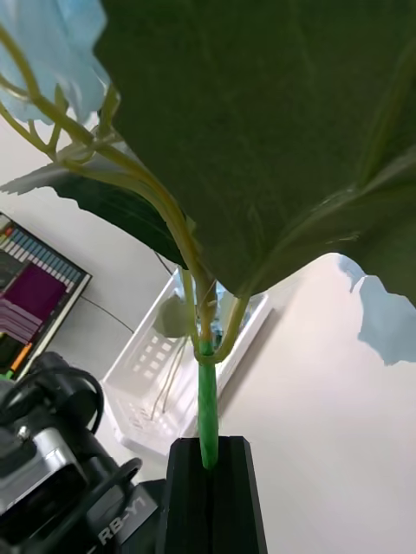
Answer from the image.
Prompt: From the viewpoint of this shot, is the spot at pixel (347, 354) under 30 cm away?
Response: no

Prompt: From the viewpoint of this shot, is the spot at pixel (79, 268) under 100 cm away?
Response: no

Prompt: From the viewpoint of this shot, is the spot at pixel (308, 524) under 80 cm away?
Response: yes

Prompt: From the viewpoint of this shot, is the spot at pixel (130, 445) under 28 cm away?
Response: no

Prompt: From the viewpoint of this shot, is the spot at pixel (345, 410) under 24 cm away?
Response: no

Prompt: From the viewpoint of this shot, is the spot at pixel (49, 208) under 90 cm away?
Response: no

